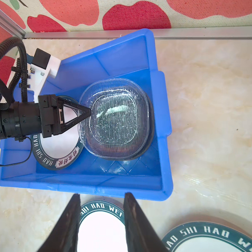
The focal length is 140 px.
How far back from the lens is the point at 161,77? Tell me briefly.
About 0.216 m.
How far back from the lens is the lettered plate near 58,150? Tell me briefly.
About 0.344 m.
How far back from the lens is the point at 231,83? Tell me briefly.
About 0.284 m.
